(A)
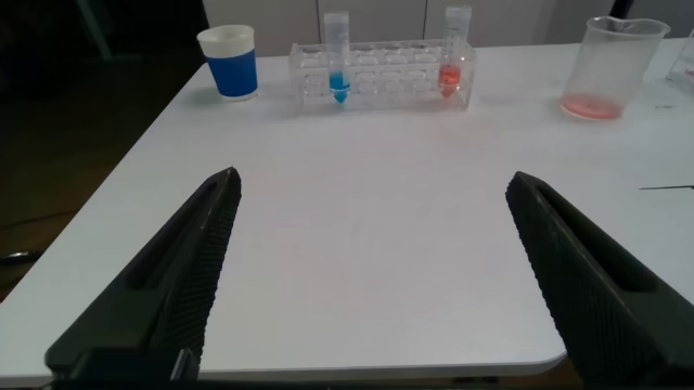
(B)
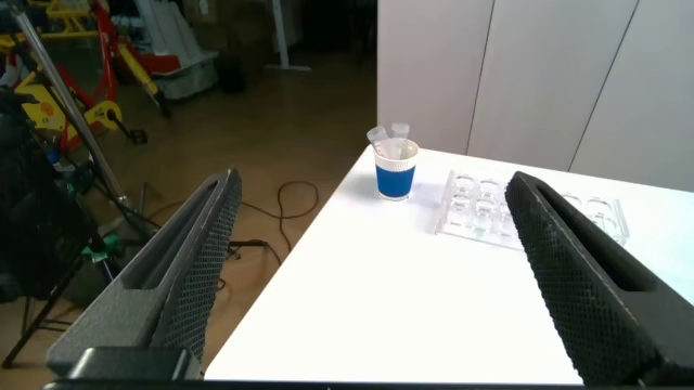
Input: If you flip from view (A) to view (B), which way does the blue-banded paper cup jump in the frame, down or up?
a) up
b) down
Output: b
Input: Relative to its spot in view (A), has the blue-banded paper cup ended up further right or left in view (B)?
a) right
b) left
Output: a
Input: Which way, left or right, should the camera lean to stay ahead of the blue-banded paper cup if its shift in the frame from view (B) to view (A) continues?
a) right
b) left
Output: b
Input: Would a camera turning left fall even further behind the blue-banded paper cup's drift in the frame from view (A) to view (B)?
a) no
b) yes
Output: b
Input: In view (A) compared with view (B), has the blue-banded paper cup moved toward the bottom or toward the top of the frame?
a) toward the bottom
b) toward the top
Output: b
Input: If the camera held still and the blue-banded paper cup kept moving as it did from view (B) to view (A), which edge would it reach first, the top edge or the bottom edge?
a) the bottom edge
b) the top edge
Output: b
